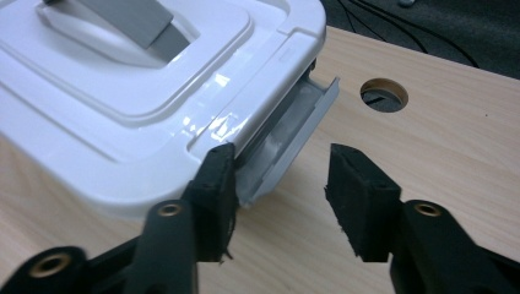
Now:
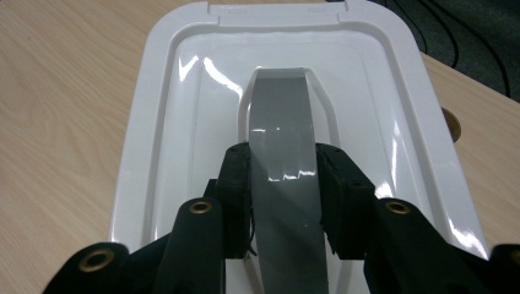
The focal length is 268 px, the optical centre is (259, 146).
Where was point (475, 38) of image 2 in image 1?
[441, 41]
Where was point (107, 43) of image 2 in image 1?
hidden
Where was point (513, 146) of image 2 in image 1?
[463, 103]
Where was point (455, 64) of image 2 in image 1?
hidden
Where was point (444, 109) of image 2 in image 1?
[386, 79]
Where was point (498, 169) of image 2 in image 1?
[452, 127]
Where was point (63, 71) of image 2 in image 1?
hidden
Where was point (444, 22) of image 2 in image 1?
[409, 31]
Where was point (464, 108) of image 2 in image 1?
[408, 76]
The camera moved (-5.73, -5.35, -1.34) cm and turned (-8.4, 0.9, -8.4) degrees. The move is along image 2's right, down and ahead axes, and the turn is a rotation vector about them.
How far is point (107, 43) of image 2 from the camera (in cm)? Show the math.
In image 1: hidden, so can't triangulate
Depth: about 33.9 cm
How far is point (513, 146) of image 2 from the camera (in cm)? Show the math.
In image 1: (463, 103)
Lens distortion: small
With the camera's turn undone = (463, 103) rotated by (8.4, -0.9, 8.4) degrees = (469, 93)
Disparity in y = 93 - 146 = -53 px
Pixels from centre = 93 - 146 = -53 px
Depth = (focal length * move down - pixels from centre * move ahead) / disparity = (268 * (-5.35) - (-53) * (-1.34)) / (-53) = (-1433.8 - 71.02) / (-53) = -1504.82 / (-53) = 28.4 cm
